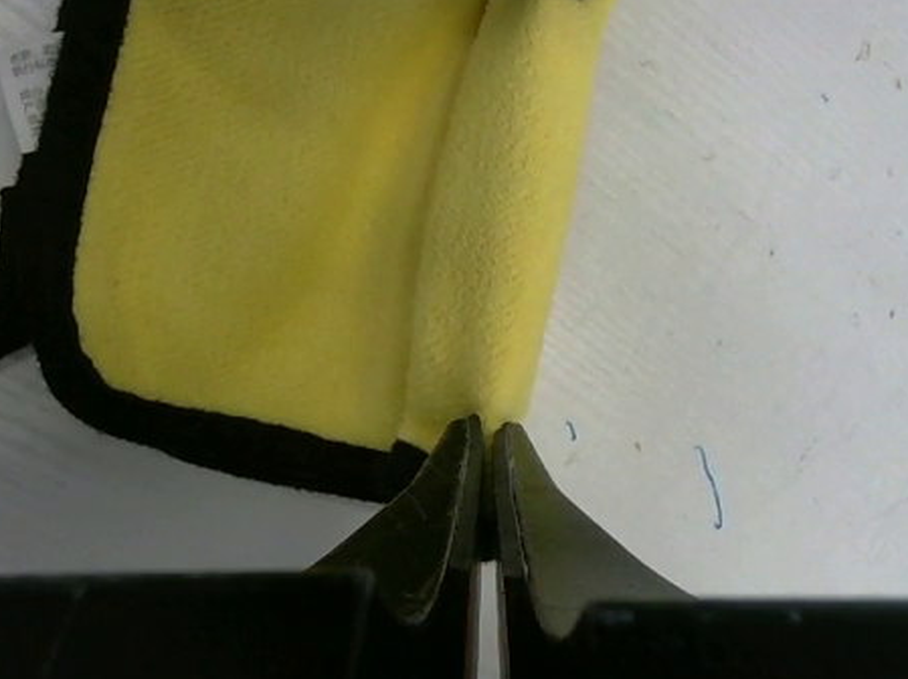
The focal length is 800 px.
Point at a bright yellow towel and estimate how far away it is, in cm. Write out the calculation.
Position in the image: (328, 203)
Endpoints: (117, 67), (574, 173)
Apparent span = √((574 − 117)² + (173 − 67)²) = 469 px
True span ≈ 9.8 cm
Distance = focal length × true span / apparent span = 800 × 9.8 / 469 = 16.7 cm
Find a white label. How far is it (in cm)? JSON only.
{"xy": [27, 63], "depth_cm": 16.4}
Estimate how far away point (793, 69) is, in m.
0.223
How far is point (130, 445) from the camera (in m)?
0.171
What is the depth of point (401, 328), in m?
0.167
